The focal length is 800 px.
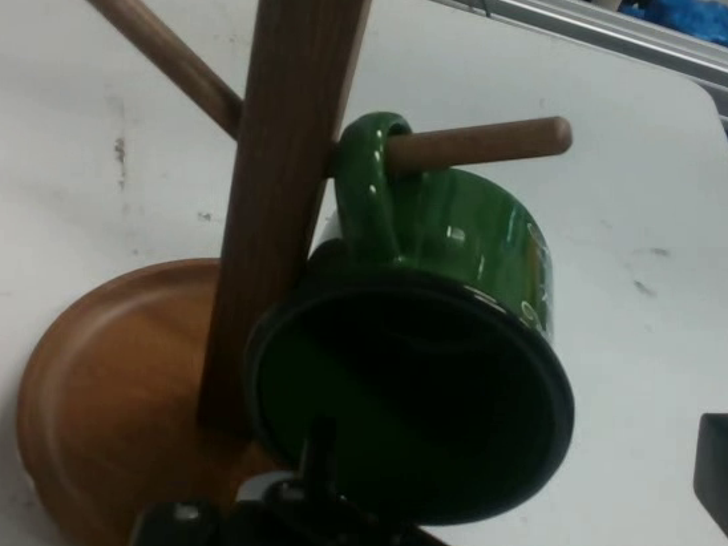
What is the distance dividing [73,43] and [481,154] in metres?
0.359

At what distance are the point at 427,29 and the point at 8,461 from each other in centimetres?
43.4

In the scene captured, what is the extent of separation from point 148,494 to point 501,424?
12.6cm

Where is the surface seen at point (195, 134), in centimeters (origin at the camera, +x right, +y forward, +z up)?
(-9.2, 44.7, 7.6)

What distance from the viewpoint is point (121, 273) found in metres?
0.364

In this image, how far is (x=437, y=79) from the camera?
21.86 inches

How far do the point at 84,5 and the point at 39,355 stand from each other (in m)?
0.292

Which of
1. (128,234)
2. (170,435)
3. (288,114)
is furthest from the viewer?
(128,234)

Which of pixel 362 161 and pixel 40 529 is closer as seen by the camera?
pixel 362 161

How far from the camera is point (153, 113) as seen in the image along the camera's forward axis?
451 millimetres

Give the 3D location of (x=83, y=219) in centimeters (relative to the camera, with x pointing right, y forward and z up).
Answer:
(-13.1, 38.1, 2.5)

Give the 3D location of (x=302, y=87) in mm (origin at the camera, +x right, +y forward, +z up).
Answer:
(-15, 192, 44)

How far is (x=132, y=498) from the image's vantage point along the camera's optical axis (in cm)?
27.4

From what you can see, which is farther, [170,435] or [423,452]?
[170,435]

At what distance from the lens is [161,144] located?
43.4 centimetres

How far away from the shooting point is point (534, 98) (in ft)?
1.859

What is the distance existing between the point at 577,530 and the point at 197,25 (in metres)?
0.384

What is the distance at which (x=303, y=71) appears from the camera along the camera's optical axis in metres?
0.189

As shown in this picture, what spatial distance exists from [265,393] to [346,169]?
0.076 meters

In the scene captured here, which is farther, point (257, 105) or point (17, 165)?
point (17, 165)

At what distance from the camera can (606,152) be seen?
0.540 m

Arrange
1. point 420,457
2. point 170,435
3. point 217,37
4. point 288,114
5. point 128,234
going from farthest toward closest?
point 217,37
point 128,234
point 170,435
point 420,457
point 288,114

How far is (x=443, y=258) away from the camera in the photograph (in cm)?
20.7
